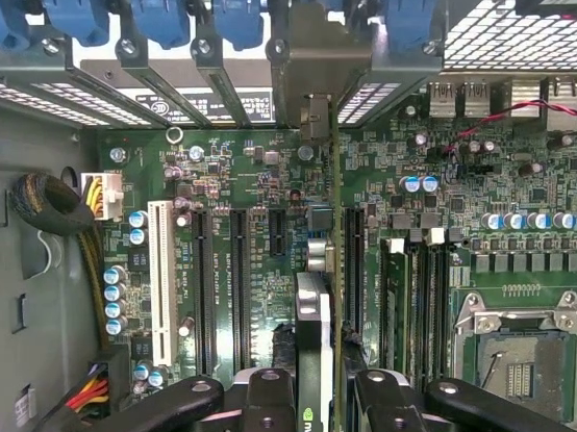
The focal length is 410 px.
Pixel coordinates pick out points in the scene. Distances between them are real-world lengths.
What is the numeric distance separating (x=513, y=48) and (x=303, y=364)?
14.1 cm

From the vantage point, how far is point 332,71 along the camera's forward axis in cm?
11.8

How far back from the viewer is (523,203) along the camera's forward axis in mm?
224

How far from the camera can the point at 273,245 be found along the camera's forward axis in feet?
0.725

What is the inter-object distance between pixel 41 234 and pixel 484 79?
0.698 ft

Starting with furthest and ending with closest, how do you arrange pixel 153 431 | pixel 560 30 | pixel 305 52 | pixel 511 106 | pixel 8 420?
pixel 511 106 > pixel 8 420 > pixel 560 30 > pixel 305 52 > pixel 153 431

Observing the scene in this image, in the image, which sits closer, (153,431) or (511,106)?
(153,431)

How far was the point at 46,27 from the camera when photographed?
0.108 m

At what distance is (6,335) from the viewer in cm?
15.8

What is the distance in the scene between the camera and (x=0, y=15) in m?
0.097

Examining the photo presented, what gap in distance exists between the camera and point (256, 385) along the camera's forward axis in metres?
0.102

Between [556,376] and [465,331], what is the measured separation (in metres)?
0.061

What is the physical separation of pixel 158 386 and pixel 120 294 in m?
0.056

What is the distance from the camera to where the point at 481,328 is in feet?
0.732

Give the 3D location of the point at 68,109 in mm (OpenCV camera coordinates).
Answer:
(-89, -43, 166)

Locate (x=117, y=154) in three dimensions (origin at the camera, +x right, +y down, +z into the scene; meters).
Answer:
(-0.091, -0.033, 0.218)

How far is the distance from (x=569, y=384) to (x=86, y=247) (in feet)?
0.909

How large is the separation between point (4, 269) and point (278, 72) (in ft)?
0.421

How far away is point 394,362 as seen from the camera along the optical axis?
0.226 metres

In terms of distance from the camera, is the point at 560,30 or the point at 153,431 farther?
the point at 560,30

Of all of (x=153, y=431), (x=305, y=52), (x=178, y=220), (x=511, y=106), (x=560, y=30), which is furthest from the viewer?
(x=178, y=220)

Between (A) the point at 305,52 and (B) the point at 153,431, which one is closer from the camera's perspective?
(B) the point at 153,431

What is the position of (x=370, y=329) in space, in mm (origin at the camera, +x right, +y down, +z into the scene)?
(45, 63, 226)
